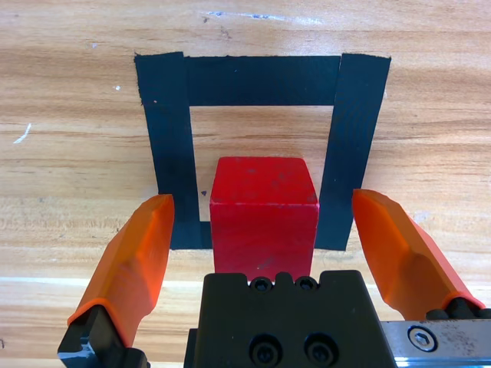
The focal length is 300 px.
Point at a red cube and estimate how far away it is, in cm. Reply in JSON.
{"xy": [265, 216], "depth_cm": 10.5}
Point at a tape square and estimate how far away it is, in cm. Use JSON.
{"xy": [168, 146], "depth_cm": 14.0}
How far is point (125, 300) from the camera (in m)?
0.089
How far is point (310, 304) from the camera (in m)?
0.069
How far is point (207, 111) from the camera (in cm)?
13.2
